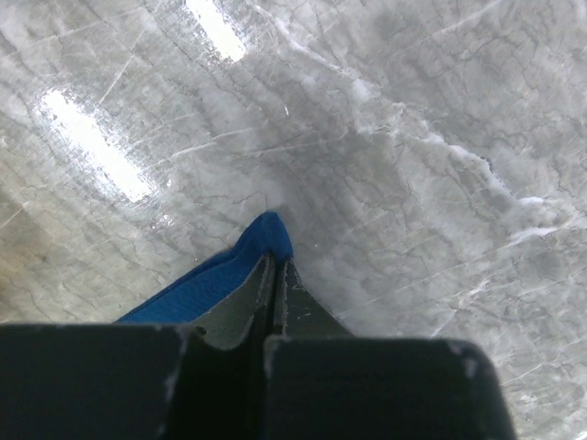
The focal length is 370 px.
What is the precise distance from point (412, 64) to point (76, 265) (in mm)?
152

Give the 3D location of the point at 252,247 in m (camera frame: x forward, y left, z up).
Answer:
(0.151, 0.016, -0.011)

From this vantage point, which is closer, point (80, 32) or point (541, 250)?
point (80, 32)

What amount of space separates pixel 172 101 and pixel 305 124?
0.160 ft

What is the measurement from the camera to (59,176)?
0.137m

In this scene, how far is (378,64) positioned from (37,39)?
4.59 inches

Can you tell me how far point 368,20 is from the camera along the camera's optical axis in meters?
0.130

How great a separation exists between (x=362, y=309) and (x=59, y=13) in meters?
0.160

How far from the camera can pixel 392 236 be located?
0.158 metres

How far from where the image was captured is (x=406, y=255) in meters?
0.161

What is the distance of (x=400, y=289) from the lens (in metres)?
0.167

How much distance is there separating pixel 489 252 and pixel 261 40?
13.1 centimetres

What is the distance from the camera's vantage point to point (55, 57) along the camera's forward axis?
124mm

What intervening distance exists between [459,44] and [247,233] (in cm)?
10.7

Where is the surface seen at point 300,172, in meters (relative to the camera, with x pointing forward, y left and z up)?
(0.145, -0.003, 0.019)

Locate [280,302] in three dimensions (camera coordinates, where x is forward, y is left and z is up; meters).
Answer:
(0.099, 0.004, -0.022)

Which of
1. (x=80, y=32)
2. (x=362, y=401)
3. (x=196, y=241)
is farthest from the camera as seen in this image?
(x=196, y=241)

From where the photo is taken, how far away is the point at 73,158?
135mm

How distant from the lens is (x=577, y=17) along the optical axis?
5.37 inches

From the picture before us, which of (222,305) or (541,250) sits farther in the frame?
(541,250)

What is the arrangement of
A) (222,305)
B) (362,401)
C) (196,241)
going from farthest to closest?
(196,241)
(222,305)
(362,401)

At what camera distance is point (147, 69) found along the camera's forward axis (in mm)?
128
